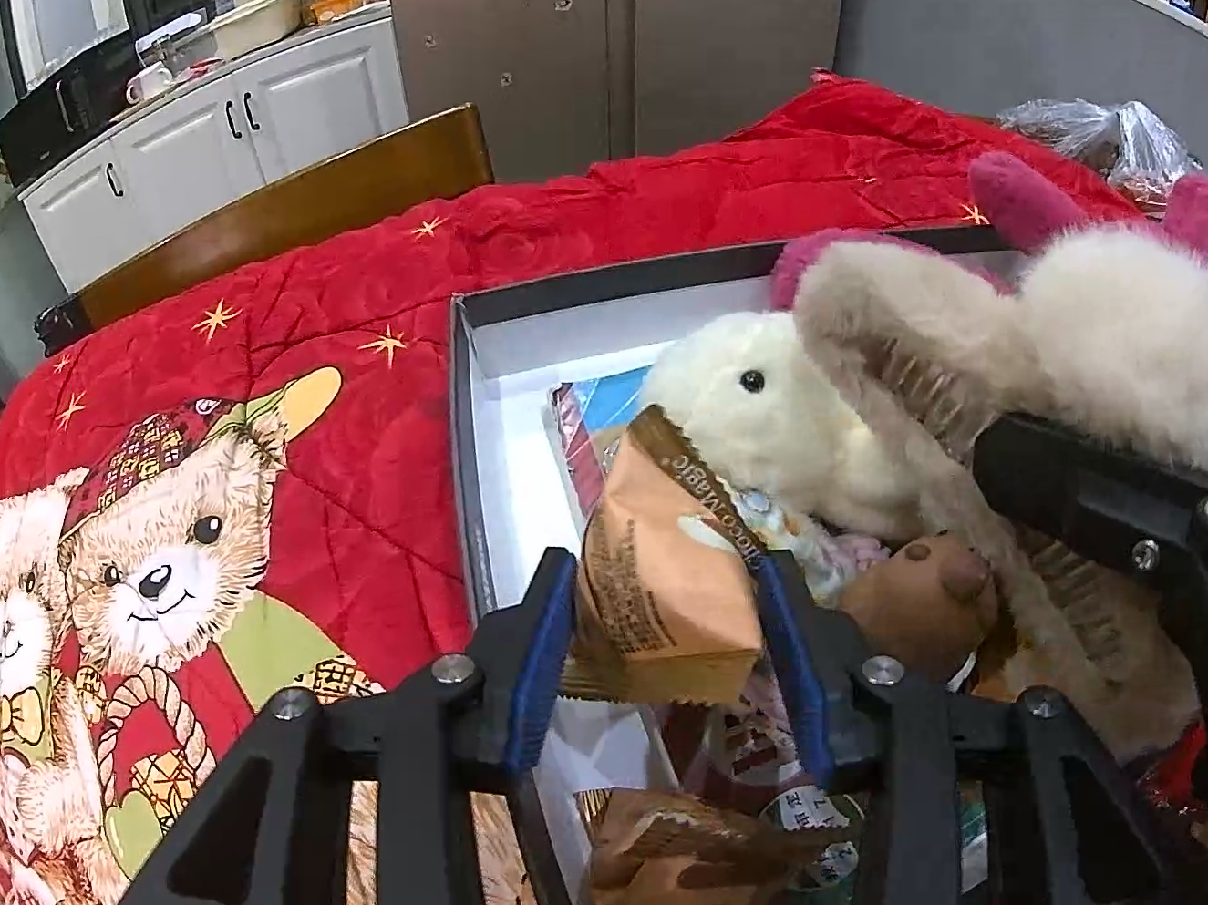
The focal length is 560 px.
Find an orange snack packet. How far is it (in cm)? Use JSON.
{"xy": [669, 587], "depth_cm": 9.4}
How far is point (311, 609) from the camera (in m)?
0.14
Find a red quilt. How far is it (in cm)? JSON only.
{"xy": [332, 350], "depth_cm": 21.6}
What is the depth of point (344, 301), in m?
0.24
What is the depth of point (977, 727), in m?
0.06
